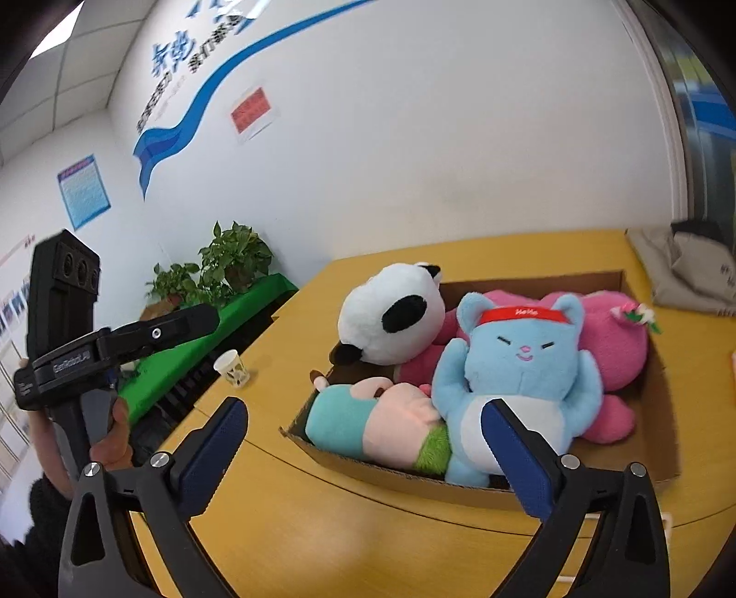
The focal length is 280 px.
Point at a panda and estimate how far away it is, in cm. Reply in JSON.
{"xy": [392, 316], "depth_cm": 30.7}
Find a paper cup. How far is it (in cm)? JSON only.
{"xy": [228, 364], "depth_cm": 55.4}
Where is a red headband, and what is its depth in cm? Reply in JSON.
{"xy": [514, 312], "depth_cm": 22.3}
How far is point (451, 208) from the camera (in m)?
0.75
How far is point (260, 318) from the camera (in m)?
1.18
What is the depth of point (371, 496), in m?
0.29
